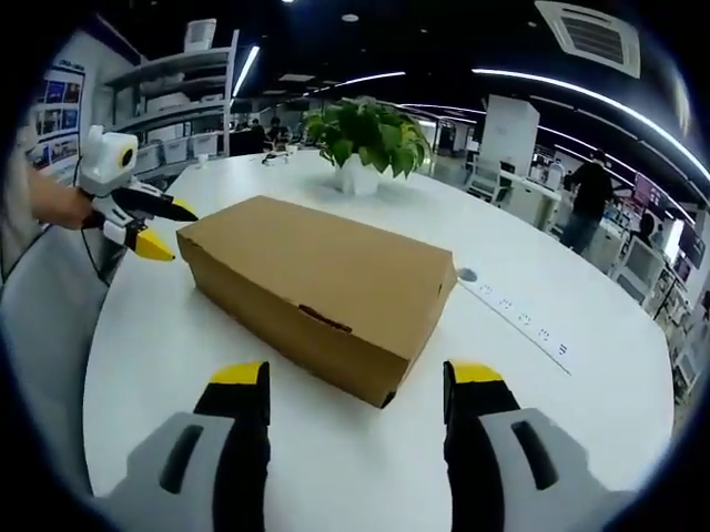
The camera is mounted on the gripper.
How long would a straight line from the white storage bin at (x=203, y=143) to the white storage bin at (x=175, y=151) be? The straight-line distance between the white storage bin at (x=203, y=143) and the white storage bin at (x=175, y=151) is 12.3 inches.
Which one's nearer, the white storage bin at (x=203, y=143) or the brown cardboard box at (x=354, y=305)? For the white storage bin at (x=203, y=143) versus the brown cardboard box at (x=354, y=305), closer to the camera is the brown cardboard box.
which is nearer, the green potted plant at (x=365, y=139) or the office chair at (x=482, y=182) Weighing the green potted plant at (x=365, y=139) against the office chair at (x=482, y=182) for camera distance, the nearer is the green potted plant.
